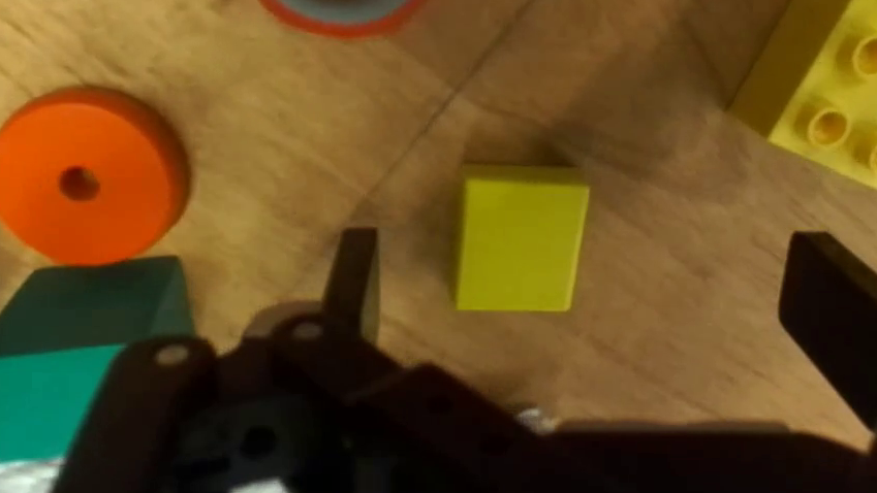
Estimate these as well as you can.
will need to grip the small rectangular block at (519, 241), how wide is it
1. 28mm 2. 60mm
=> 1
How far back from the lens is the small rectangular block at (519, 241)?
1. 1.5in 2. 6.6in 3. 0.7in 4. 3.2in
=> 2
